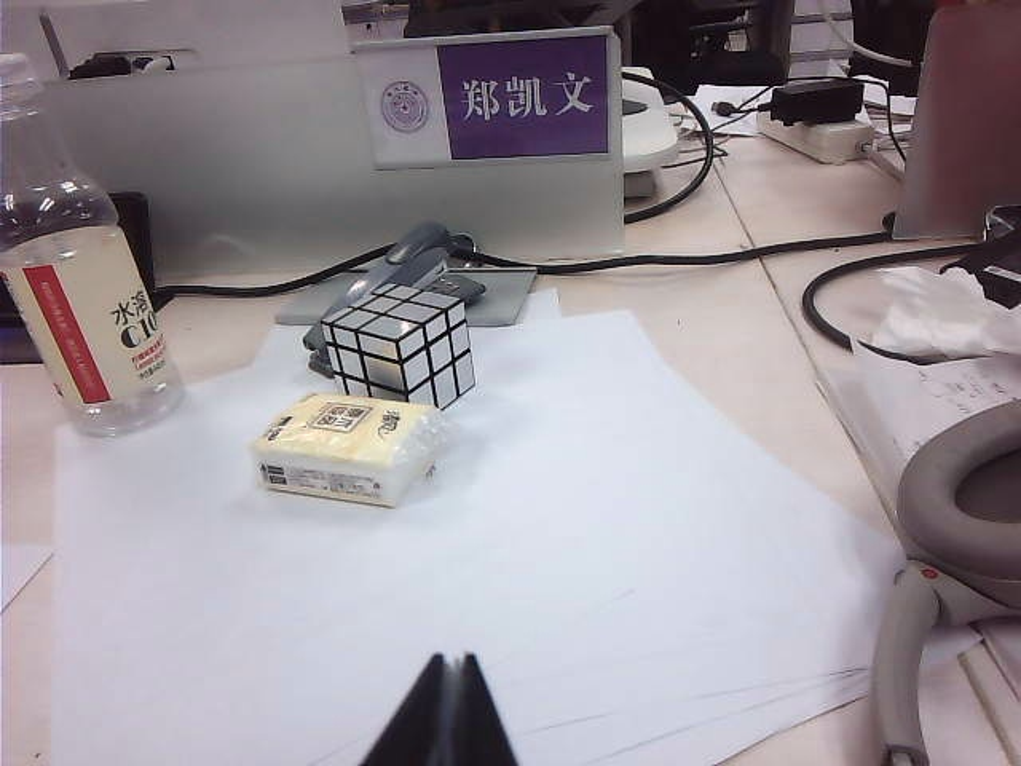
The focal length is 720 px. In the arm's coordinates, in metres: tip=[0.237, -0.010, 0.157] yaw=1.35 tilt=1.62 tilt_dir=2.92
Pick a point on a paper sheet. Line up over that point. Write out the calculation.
Paper sheet: pixel (303, 607)
Spot straight below the gripper: below the picture
Error right in the picture ≈ -0.098 m
Error up in the picture ≈ 0.151 m
Picture right, in the arm's axes = (cos(yaw), sin(yaw)) = (cos(1.35), sin(1.35)) = (0.219, 0.976)
Picture up, in the arm's axes = (-sin(yaw), cos(yaw)) = (-0.976, 0.219)
Move = error right × picture right + error up × picture up = -0.098 × (0.219, 0.976) + 0.151 × (-0.976, 0.219) = (-0.169, -0.063) m
Goal = tip + move = (0.237, -0.010) + (-0.169, -0.063) = (0.068, -0.073) m
Distance to move = √((-0.169)² + (-0.063)²) = 0.180 m
Already lined up (within 0.02 m)? 0.180 ≥ 0.02, so no
